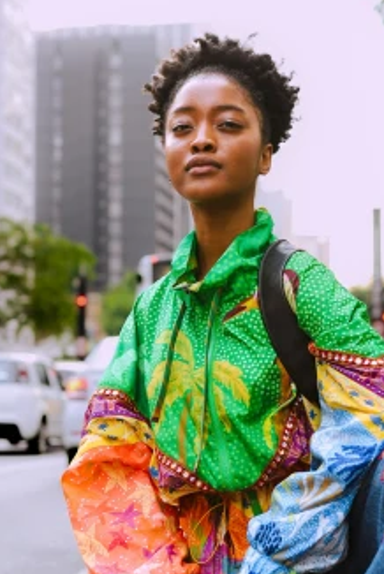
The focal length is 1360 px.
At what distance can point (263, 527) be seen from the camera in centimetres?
240

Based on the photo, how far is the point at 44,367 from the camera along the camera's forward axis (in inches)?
886

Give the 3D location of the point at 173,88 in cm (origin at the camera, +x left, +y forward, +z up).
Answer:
(4, 299, 43)

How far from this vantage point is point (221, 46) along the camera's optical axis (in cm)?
293

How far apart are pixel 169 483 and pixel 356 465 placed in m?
0.46

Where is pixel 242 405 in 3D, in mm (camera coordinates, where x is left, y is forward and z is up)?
(-98, 2652, -232)

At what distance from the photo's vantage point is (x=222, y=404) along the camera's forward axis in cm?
266

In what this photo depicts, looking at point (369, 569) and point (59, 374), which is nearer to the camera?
point (369, 569)

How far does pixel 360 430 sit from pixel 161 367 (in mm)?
475

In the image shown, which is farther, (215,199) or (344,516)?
(215,199)

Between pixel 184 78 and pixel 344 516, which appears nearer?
pixel 344 516

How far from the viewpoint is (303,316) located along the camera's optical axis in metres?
2.62

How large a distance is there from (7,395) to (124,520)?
59.9 feet

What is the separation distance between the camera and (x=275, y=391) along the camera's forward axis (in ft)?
8.74

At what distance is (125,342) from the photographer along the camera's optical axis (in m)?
2.91

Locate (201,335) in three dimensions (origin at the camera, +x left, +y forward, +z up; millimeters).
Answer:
(-20, 2757, -98)

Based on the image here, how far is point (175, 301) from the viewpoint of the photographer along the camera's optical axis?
2821 millimetres

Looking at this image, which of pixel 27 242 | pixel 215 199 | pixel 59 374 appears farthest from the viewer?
pixel 27 242

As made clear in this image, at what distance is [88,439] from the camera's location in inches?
108

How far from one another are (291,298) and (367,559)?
0.53m

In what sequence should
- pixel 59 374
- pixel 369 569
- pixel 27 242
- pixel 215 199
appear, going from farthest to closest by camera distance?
pixel 27 242 → pixel 59 374 → pixel 215 199 → pixel 369 569

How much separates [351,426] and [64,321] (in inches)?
2754

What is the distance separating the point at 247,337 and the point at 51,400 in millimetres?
19542
